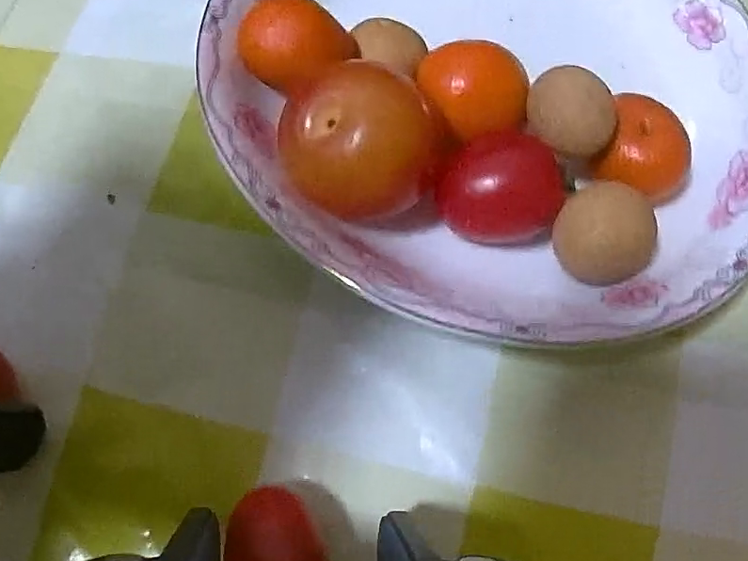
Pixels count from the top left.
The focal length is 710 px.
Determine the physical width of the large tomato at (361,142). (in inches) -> Around 1.5 in
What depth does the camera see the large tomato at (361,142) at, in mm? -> Around 160 mm
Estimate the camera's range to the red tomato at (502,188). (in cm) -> Around 16.9 cm
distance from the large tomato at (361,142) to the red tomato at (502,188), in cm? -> Around 3.9 cm
